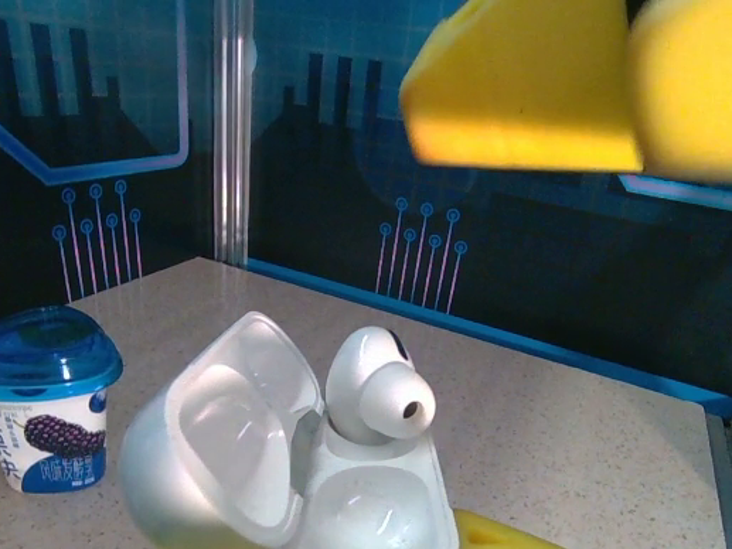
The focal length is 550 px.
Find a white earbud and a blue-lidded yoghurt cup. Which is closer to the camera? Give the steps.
White earbud: pixel (381, 402), depth ≈ 8.8 cm
Blue-lidded yoghurt cup: pixel (38, 371), depth ≈ 34.4 cm
Depths: 8.8 < 34.4
Closer to the camera: white earbud
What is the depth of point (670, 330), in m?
0.649
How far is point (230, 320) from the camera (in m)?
0.661
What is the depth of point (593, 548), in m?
0.394
